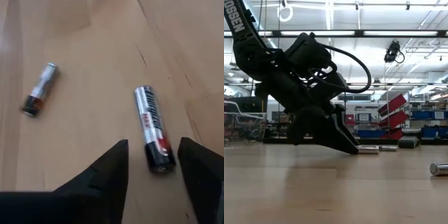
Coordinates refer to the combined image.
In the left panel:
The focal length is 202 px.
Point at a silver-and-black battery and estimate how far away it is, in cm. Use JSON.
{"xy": [152, 127], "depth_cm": 10.3}
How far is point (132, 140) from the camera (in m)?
0.11
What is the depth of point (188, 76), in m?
0.12
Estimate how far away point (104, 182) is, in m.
0.06
